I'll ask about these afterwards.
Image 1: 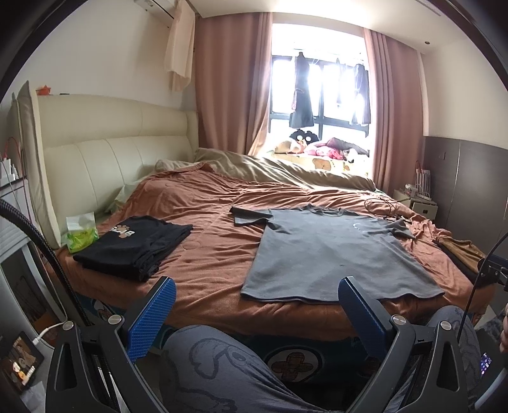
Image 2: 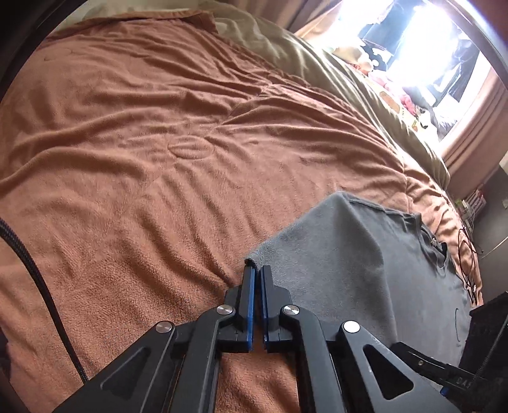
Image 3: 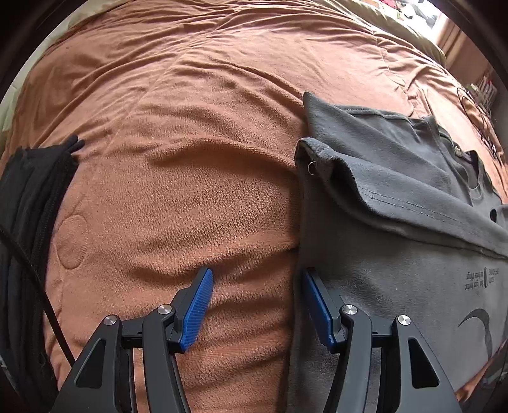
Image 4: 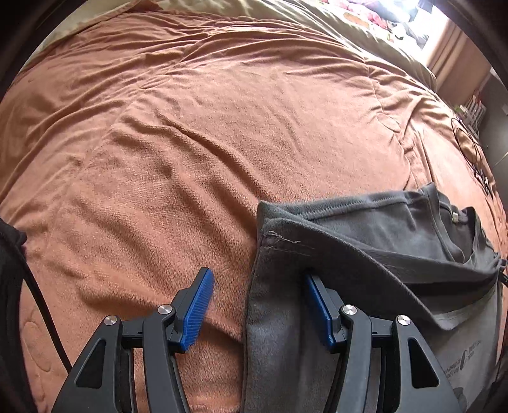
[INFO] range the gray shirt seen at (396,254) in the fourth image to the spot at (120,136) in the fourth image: 1 ft
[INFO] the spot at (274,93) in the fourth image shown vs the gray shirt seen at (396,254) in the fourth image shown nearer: the gray shirt seen at (396,254) in the fourth image shown
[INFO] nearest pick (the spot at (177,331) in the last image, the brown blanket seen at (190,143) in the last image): the spot at (177,331) in the last image
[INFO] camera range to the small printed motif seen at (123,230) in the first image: 2 ft
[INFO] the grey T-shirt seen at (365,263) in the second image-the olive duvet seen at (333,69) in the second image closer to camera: the grey T-shirt
